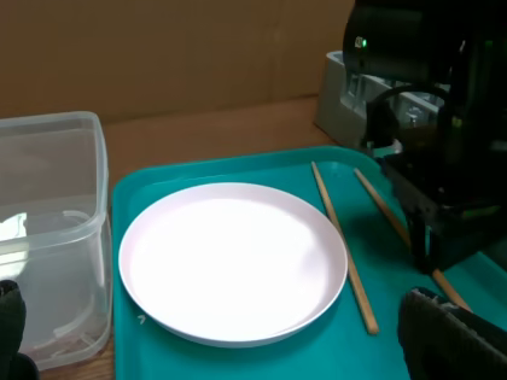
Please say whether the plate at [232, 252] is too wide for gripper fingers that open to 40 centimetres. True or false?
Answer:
false
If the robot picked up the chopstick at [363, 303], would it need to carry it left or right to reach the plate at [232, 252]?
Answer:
left
